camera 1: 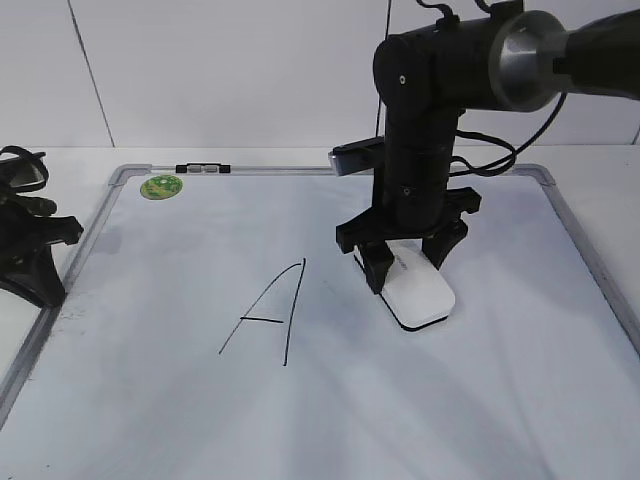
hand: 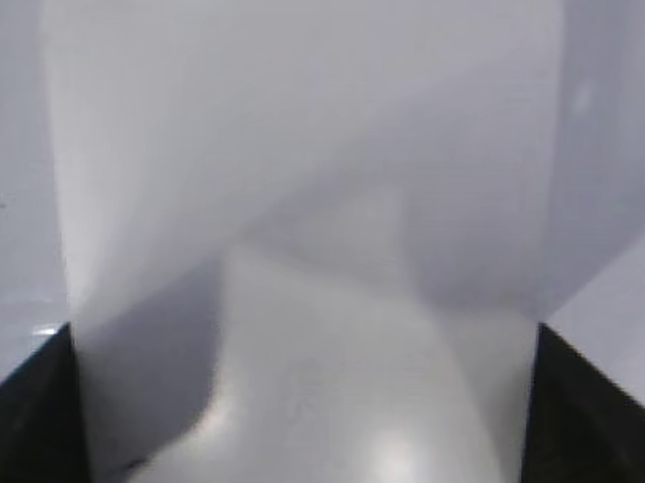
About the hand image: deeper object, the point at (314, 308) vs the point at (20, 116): The point at (20, 116).
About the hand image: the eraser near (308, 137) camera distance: 10.1 cm.
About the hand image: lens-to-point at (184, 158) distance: 10.2 cm.
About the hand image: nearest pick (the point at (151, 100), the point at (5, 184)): The point at (151, 100).
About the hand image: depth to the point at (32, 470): 8.8 cm.
